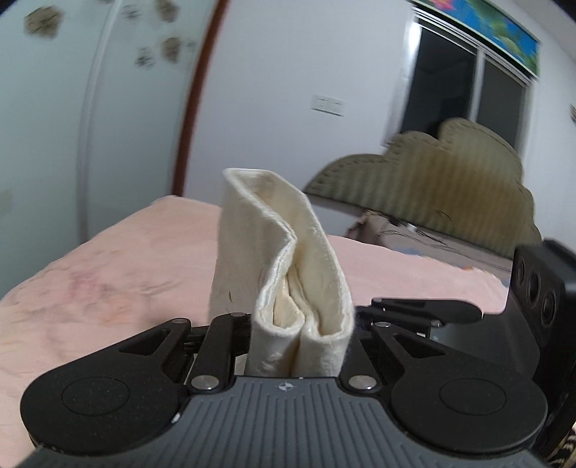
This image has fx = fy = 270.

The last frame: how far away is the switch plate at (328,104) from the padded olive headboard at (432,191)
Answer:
about 809 mm
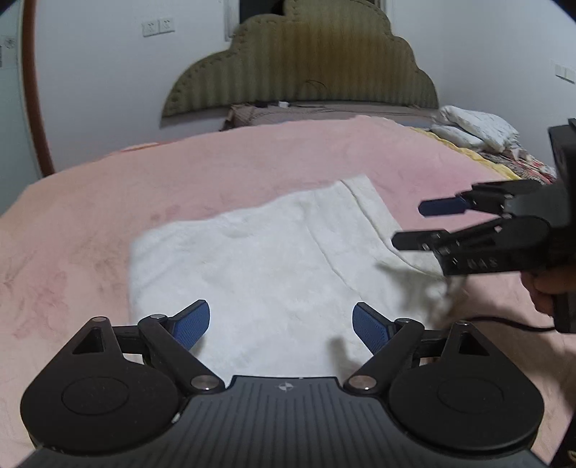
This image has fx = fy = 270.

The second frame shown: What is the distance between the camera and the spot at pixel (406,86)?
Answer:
about 1598 mm
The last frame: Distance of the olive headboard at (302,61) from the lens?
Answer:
about 1309 mm
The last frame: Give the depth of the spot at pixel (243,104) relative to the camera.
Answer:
about 1300 mm
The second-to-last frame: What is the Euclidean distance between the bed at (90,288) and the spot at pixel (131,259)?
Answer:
about 116 mm
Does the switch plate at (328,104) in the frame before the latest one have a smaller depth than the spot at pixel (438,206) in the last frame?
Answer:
no
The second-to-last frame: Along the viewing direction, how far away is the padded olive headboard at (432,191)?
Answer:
about 1448 mm
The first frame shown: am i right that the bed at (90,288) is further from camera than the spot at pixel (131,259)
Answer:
no
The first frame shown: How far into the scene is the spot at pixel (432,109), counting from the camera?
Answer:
about 1385 mm
